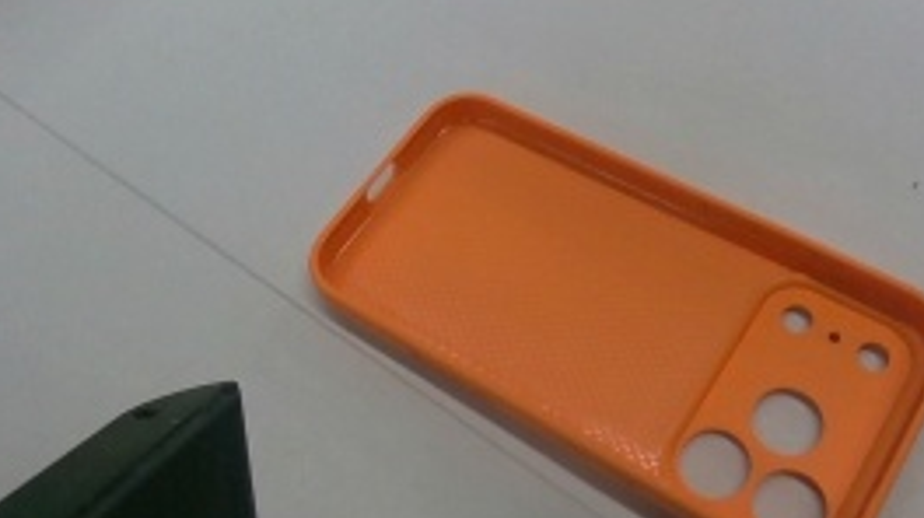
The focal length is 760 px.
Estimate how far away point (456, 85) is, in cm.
23.4
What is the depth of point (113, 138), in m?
0.24
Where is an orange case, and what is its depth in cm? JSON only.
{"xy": [603, 299], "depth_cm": 20.0}
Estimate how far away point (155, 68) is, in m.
0.25
